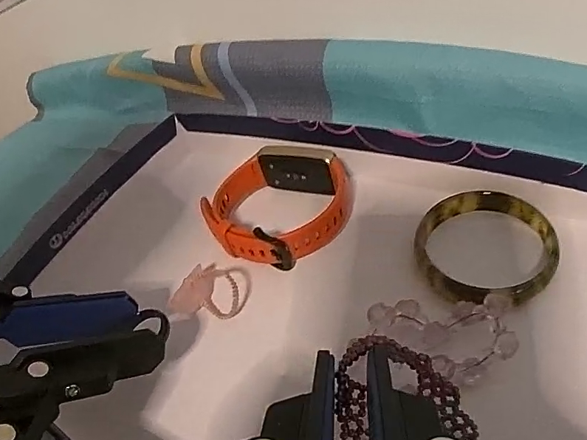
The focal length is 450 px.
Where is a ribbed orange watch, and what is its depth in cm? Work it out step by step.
Position in the image: (280, 166)
Endpoints: (225, 250), (340, 160)
Span in pixels = sqrt((340 - 225)^2 + (250 - 160)^2) = 146 px
Actual span: about 6.8 cm
Depth = focal length * actual span / span in pixels = 450 * 6.8 / 146 = 21.0 cm
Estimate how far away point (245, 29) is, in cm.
30.3
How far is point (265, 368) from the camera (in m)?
0.167
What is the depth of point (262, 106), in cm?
32.4
